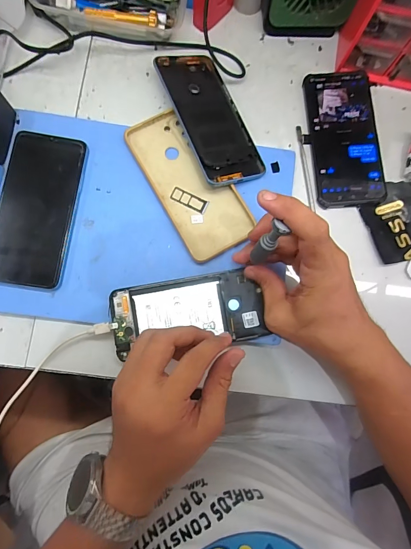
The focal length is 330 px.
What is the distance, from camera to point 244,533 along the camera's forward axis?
11.13 inches

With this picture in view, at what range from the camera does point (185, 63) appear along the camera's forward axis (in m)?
0.400

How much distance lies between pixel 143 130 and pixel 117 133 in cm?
3.0

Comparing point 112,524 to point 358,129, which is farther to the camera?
point 358,129

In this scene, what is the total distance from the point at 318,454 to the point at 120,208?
43.0 centimetres

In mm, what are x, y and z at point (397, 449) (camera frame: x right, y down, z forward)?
(177, 162, 299)

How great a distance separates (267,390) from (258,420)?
0.583 ft

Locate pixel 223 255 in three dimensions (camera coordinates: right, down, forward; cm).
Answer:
(1.9, -2.0, 35.9)

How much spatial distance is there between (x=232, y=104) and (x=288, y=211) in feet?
0.744

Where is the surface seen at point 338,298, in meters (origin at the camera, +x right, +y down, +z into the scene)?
(0.106, 0.019, 0.263)

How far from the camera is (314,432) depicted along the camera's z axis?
1.559 ft

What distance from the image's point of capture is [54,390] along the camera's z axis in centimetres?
54.2

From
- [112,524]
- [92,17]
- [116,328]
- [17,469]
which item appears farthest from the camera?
[17,469]

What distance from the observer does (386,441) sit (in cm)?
30.4

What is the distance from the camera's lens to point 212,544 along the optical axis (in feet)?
0.920

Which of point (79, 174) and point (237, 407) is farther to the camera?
point (237, 407)

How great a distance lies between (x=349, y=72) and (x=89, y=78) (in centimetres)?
31.1

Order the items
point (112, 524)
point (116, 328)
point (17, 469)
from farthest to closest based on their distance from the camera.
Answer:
point (17, 469), point (116, 328), point (112, 524)

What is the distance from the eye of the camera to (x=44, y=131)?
0.372 m

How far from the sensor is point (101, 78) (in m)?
0.401

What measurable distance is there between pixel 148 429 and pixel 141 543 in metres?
0.174

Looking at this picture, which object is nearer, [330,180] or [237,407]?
[330,180]

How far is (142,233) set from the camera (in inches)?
14.13
